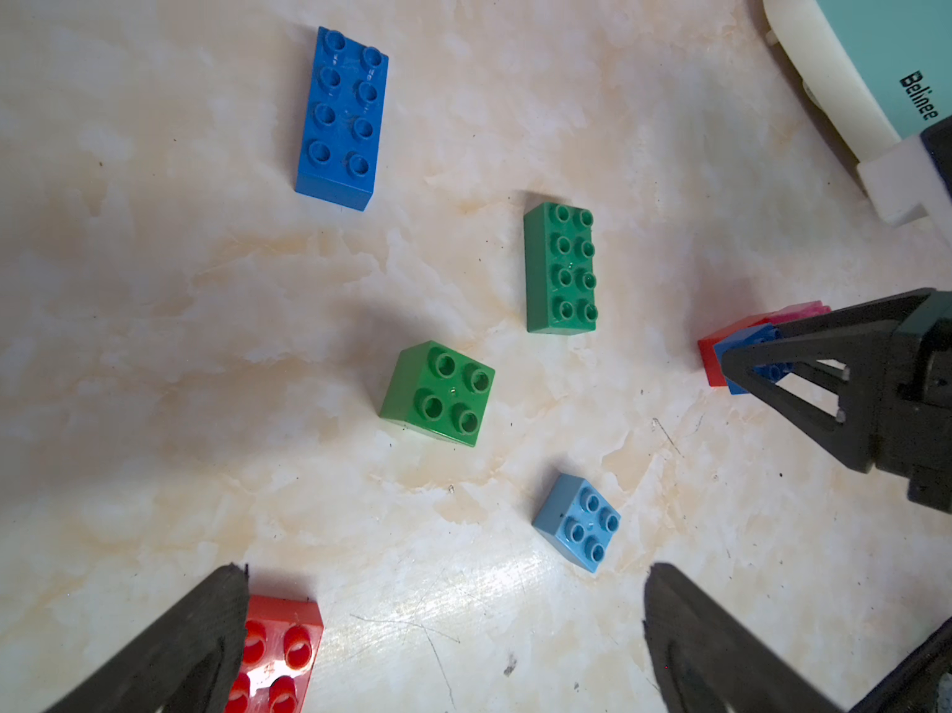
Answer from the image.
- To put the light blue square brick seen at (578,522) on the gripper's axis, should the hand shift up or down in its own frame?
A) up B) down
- B) down
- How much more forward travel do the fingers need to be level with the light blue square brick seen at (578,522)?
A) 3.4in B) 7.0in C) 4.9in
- A) 3.4in
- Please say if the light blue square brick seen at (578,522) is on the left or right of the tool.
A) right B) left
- A) right
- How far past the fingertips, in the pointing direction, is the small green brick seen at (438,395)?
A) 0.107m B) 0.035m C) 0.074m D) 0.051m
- C) 0.074m
